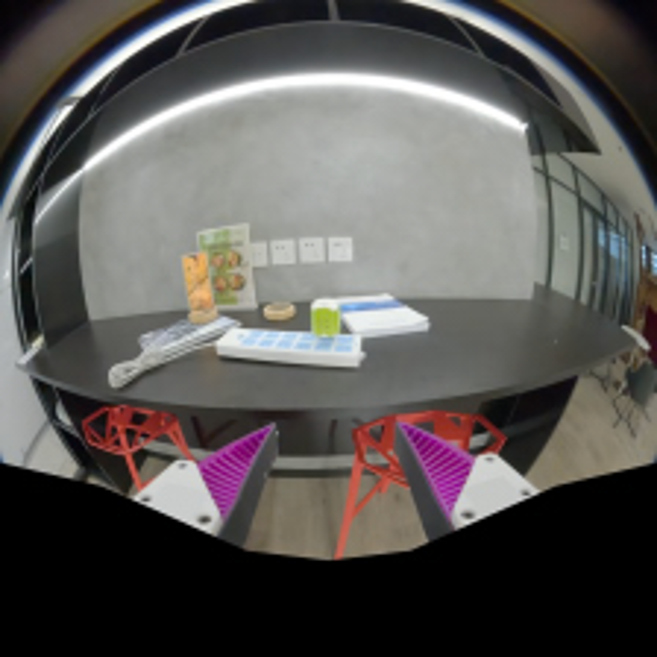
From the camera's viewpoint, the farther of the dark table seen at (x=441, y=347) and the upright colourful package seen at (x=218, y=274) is the upright colourful package.
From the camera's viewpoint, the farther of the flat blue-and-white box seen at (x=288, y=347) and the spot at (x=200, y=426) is the spot at (x=200, y=426).
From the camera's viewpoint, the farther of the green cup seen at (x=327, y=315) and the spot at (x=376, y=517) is the spot at (x=376, y=517).
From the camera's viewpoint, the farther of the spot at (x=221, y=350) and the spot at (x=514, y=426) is the spot at (x=514, y=426).
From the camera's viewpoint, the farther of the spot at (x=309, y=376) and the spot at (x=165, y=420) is the spot at (x=165, y=420).
